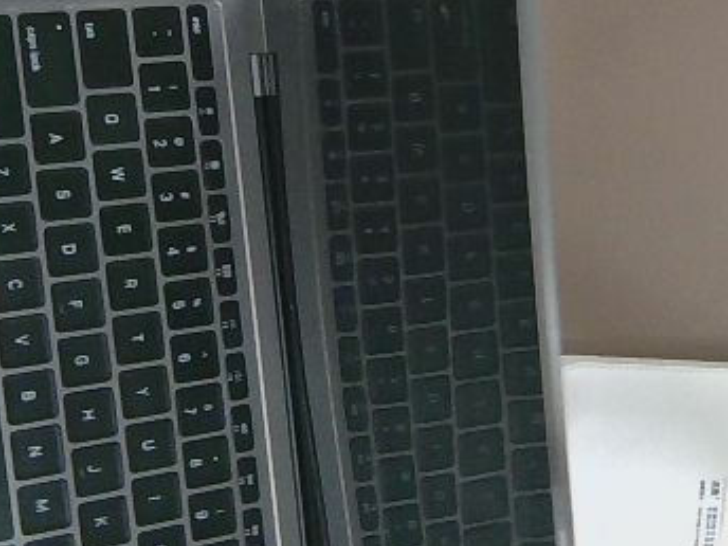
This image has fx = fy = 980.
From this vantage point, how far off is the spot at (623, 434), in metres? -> 0.399 metres
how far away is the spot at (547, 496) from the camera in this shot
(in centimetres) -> 21.3 centimetres
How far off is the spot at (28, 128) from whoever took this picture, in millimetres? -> 327 millimetres
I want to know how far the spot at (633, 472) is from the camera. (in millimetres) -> 401 millimetres
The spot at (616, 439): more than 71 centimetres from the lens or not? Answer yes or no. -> No
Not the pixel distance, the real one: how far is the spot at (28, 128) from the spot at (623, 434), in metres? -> 0.254 metres
